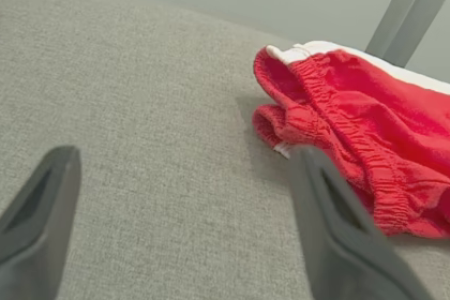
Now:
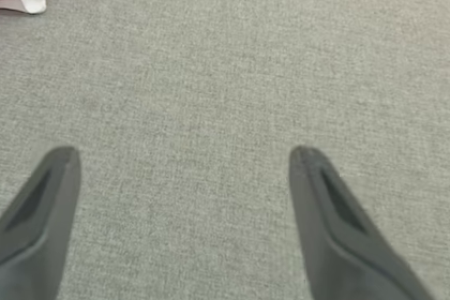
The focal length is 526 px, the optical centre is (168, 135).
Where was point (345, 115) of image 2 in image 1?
[191, 235]
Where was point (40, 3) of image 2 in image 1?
out of view
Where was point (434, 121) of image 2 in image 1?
[277, 246]
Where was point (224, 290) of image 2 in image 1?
out of view
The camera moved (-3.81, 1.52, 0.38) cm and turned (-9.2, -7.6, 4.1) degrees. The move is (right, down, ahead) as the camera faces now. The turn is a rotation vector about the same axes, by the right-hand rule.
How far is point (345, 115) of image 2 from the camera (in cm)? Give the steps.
Match in image 1: (191, 235)
Lens distortion: small
With the camera's turn undone = (191, 235) rotated by (9.2, 7.6, -4.1) degrees = (265, 146)
Shift in x = 265 - 345 = -80 px
Pixels from centre = 265 - 168 = 97 px
Depth = (focal length * move right - pixels from centre * move ahead) / shift = (526 * (-3.81) - 97 * 0.38) / (-80) = (-2004.06 - 36.86) / (-80) = -2040.92 / (-80) = 25.5 cm
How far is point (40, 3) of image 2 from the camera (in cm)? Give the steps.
Match in image 1: out of view, so can't triangulate
Depth by eye ≈ 28.3 cm
